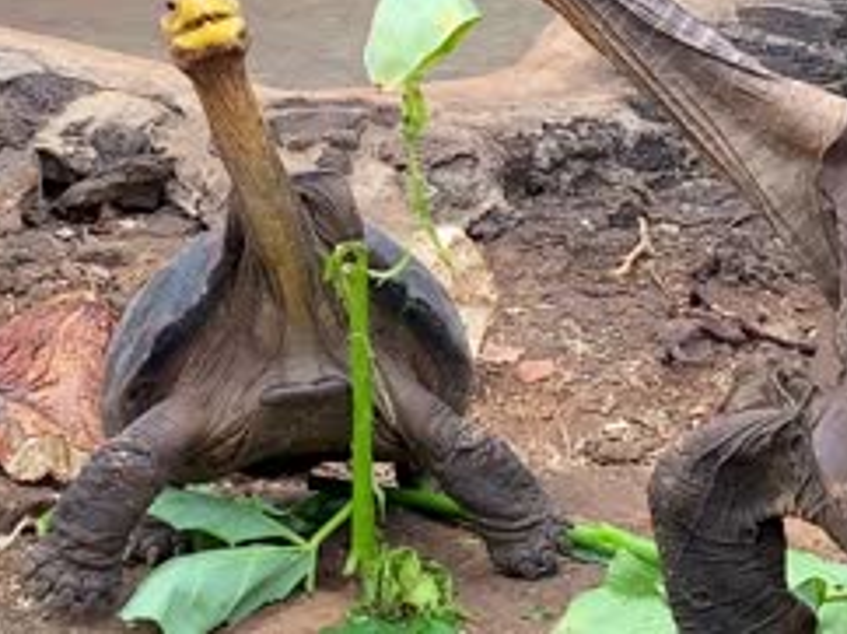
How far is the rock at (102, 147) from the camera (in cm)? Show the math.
Endpoints: (34, 156), (175, 156)
True size ~ 33.3 cm
Size in pixels = 175 - 34 = 141 px
Focal length ~ 2370 px
Depth = focal length * true size / size in pixels = 2370 * 33.3 / 141 = 559.7 cm
